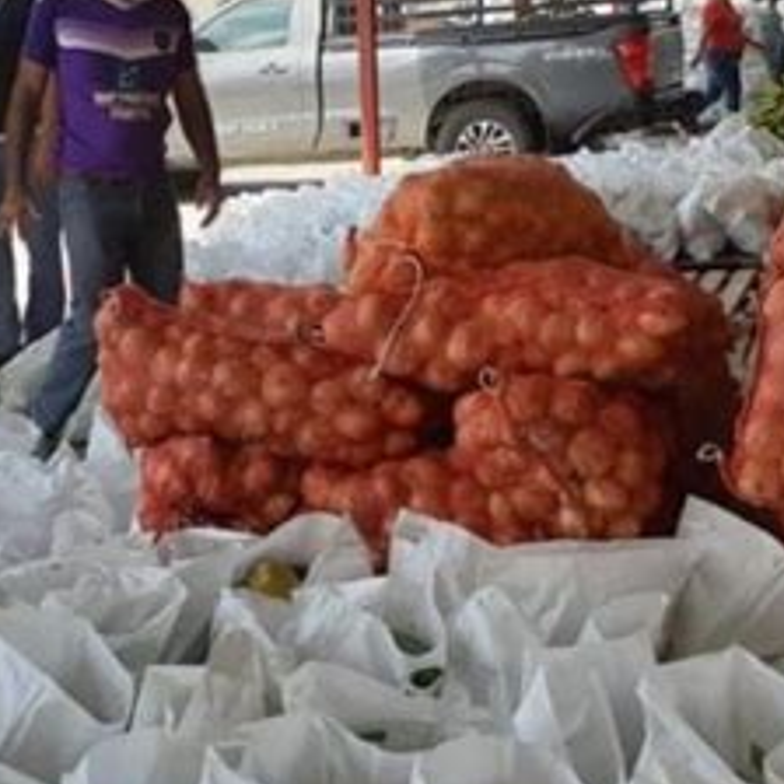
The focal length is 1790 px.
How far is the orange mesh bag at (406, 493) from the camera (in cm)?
251.2
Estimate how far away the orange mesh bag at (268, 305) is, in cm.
276.6
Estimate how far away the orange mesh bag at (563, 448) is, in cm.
238.1
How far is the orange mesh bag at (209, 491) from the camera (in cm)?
266.4
